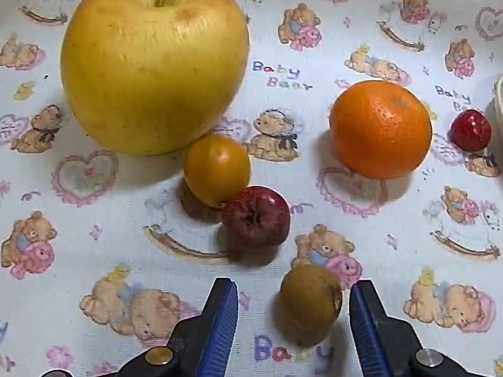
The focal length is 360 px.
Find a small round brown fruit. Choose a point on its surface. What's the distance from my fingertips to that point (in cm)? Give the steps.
Where the fingertips would meet: at (288, 289), depth ≈ 13.1 cm
Small round brown fruit: at (312, 297), depth ≈ 12.1 cm
Forward = object depth - fingertip depth = 12.1 - 13.1 = -1.0 cm
Right of the fingertips ≈ 0.8 cm
Down from the fingertips ≈ 0.0 cm
Straight-line distance = sqrt(forward^2 + right^2 + down^2) = sqrt((-1.0)^2 + 0.8^2 + 0.0^2) = 1.3 cm
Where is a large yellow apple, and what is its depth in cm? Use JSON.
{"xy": [149, 75], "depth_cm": 11.9}
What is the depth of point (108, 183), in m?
0.153
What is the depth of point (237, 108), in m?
0.195
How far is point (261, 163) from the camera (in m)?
0.175
